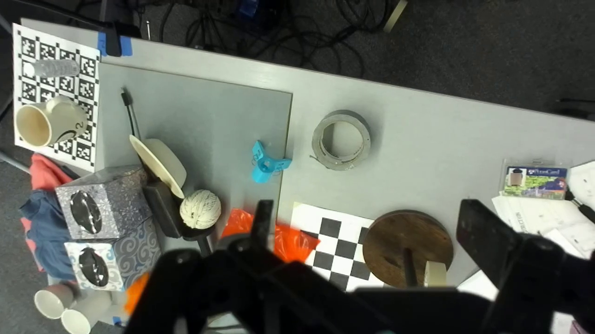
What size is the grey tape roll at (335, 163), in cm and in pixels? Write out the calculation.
Physical size ≈ 10.8 cm
Edges: (341, 110), (341, 170)
Apparent size = 170 - 110 = 60 px
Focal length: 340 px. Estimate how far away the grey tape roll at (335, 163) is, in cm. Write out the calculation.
Depth = focal length × physical size / apparent size = 340 × 10.8 / 60 = 61.2 cm
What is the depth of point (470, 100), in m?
0.578
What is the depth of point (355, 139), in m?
0.642
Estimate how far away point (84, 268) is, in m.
0.739
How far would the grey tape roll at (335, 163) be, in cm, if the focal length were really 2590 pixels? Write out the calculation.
Depth = focal length × physical size / apparent size = 2590 × 10.8 / 60 = 466.2 cm
